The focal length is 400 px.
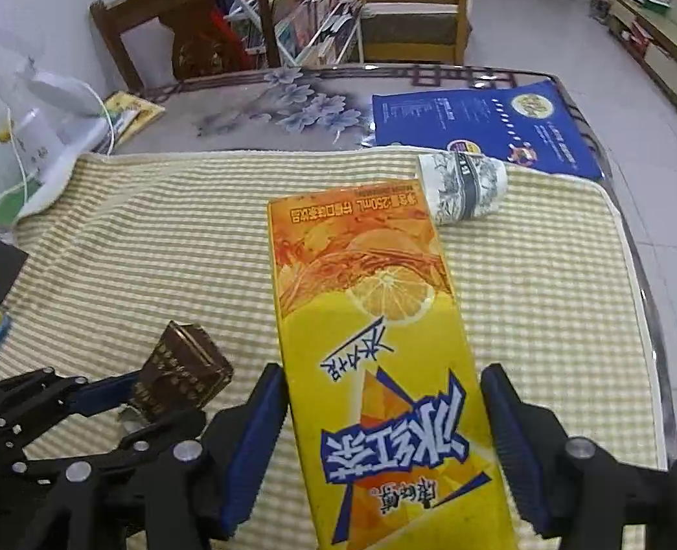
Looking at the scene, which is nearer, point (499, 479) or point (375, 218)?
point (499, 479)

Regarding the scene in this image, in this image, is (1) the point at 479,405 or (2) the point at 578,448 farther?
(1) the point at 479,405

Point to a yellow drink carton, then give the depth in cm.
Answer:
(381, 376), 11.3 cm

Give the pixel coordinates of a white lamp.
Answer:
(43, 111)

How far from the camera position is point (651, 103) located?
1739 mm

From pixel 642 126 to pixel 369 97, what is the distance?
2.02 m

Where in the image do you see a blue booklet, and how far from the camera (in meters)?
(485, 124), 0.430 meters

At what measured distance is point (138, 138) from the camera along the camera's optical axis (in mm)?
543

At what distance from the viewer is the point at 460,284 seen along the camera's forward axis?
1.030 ft

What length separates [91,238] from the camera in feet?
1.32

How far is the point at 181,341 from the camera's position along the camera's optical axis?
0.21 meters

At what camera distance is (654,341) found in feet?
0.84

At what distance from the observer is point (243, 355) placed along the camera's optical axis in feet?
1.00

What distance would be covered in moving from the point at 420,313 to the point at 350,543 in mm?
73

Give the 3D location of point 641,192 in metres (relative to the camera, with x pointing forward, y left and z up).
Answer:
(1.322, -1.284, 0.359)

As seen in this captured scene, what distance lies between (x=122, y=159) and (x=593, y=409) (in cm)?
61.4

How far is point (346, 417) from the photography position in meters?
0.11

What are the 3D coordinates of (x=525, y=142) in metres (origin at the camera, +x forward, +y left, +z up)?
(0.403, -0.210, 0.153)

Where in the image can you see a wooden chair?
(180, 26)

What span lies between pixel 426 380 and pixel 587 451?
0.05 m

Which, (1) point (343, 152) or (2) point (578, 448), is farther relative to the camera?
(1) point (343, 152)
